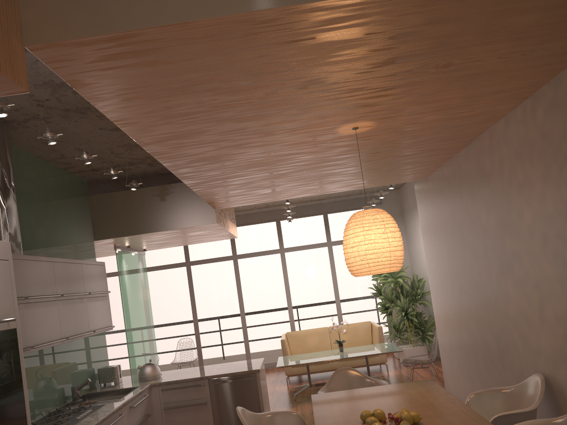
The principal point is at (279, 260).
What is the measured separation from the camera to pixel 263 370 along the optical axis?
18.9ft

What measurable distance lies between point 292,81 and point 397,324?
7.61 meters

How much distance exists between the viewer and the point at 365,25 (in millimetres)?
2004

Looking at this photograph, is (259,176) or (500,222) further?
(259,176)

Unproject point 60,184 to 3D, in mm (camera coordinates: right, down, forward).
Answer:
(-2426, -834, 5406)

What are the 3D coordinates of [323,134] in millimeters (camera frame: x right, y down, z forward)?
(307, -890, 3473)

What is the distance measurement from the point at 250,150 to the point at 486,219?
7.09ft

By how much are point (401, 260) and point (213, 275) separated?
7.54m

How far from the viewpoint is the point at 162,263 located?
34.5 ft

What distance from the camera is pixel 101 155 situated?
5214 millimetres

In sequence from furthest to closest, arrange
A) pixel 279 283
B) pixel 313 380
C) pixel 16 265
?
1. pixel 279 283
2. pixel 313 380
3. pixel 16 265

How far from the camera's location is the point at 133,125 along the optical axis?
277cm

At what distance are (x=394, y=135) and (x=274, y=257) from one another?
6.80 meters

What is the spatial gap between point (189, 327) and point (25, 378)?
749 centimetres

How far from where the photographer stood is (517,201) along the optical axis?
363 cm

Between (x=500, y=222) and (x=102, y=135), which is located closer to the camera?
(x=500, y=222)

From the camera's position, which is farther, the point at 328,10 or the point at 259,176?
the point at 259,176

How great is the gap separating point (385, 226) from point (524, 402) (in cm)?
182

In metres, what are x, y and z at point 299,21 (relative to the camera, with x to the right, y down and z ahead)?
(0.08, -0.93, 1.90)

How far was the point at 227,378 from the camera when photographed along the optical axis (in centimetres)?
526

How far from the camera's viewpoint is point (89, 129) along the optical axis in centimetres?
442

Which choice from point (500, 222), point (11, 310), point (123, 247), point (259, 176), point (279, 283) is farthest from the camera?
point (279, 283)

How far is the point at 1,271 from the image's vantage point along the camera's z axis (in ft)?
9.55
